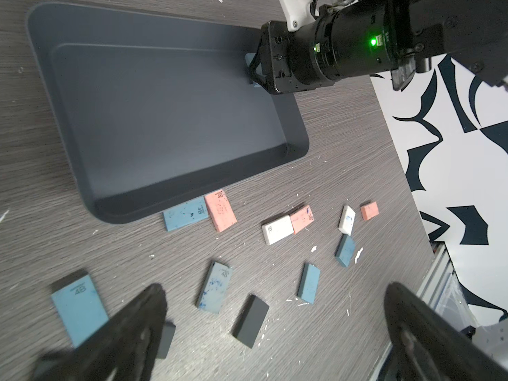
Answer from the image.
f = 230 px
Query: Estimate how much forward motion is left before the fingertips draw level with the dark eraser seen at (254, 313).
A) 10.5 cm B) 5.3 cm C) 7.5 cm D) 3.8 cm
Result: A
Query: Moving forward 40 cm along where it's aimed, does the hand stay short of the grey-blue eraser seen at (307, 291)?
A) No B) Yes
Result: A
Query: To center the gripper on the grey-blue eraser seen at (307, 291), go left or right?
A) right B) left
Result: A
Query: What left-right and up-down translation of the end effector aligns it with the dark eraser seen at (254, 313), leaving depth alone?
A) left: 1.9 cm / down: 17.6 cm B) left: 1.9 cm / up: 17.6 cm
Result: A
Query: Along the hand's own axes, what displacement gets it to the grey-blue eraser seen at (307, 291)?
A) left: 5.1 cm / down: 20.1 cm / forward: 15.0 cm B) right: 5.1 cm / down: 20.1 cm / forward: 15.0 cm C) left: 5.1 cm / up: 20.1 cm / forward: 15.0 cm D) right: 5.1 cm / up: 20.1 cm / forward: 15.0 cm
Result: B
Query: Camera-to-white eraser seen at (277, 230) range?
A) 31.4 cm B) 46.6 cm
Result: A
